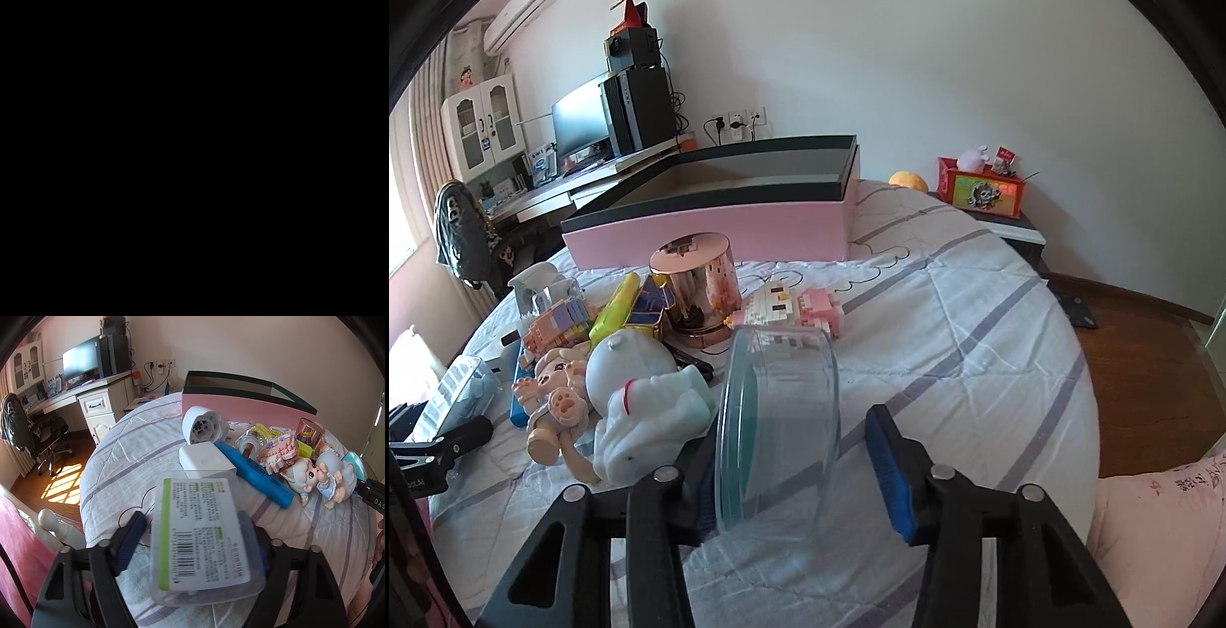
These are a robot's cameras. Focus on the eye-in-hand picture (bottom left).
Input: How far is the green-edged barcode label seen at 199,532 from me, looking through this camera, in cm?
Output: 7.8
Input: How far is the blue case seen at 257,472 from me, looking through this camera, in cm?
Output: 13.1
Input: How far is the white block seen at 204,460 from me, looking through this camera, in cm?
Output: 13.3
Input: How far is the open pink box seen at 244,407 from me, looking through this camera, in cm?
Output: 21.7
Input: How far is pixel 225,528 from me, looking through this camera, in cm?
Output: 8.0
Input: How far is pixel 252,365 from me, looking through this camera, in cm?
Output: 99.0
